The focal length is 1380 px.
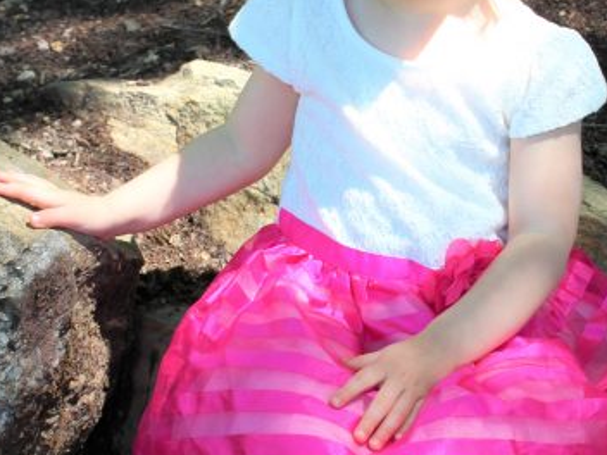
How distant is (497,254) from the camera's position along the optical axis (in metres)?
2.08

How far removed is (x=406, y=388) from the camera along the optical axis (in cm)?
187

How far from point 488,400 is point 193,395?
423 mm

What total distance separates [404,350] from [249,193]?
0.81 m

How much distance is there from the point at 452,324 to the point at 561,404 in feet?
0.61

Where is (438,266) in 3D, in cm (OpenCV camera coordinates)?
(21, 6, 210)

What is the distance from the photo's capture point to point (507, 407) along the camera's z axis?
1878 millimetres

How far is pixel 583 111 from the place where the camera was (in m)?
2.02

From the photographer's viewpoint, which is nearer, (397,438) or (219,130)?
(397,438)

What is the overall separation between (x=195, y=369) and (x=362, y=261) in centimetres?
31

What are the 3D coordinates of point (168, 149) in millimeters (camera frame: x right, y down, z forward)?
(-267, -155, 2739)

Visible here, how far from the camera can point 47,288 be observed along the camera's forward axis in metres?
2.01

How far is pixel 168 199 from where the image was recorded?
223 cm

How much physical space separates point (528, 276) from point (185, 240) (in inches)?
32.0

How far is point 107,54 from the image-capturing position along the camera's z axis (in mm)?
3276

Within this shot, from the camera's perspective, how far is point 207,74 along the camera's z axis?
283 centimetres

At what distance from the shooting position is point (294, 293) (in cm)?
208

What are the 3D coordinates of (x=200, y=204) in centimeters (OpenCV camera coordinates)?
(-17, -4, 227)

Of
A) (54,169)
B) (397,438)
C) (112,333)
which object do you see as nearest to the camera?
(397,438)

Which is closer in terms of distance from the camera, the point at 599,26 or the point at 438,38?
the point at 438,38

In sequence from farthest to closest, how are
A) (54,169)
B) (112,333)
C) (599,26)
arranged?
(599,26)
(54,169)
(112,333)

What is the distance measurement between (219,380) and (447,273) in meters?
0.38

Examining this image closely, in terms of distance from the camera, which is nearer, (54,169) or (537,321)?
(537,321)
